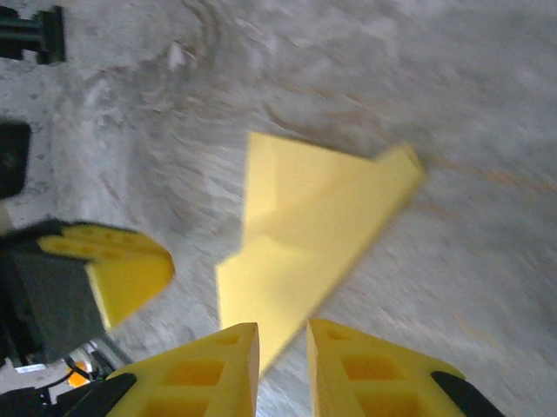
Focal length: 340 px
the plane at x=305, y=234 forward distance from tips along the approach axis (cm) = 6.7
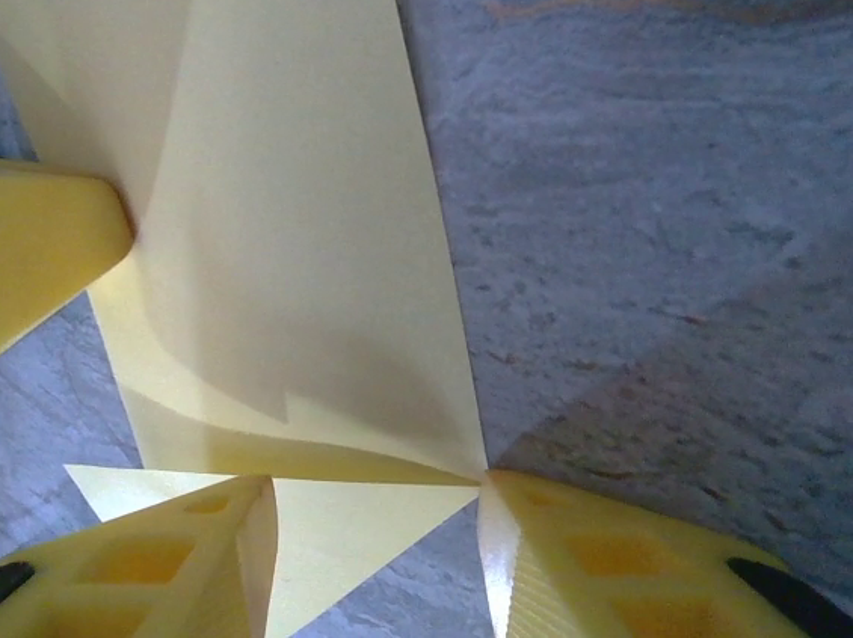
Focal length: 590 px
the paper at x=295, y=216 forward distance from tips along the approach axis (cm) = 1.8
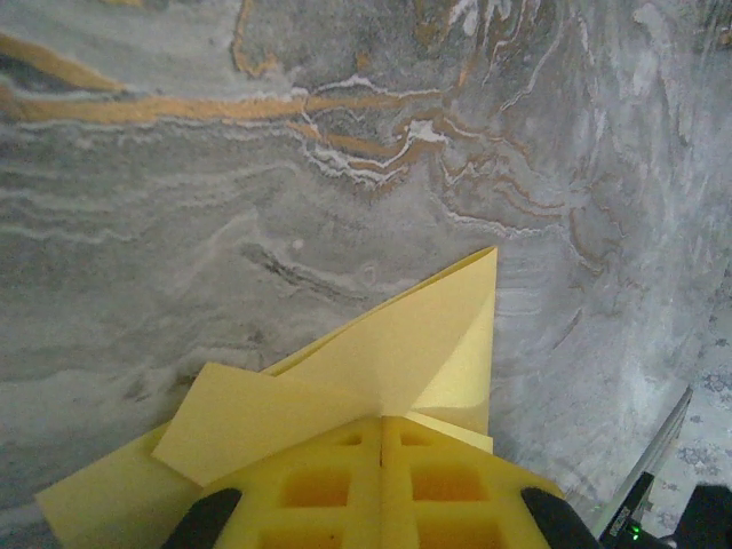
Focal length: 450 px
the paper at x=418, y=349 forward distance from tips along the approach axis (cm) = 1.0
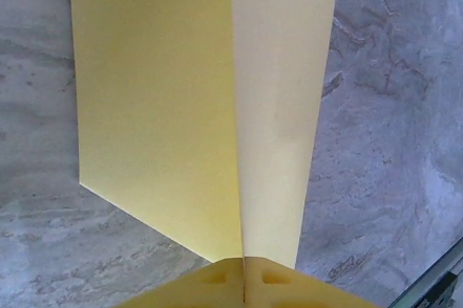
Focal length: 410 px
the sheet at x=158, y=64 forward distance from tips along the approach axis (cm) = 1.3
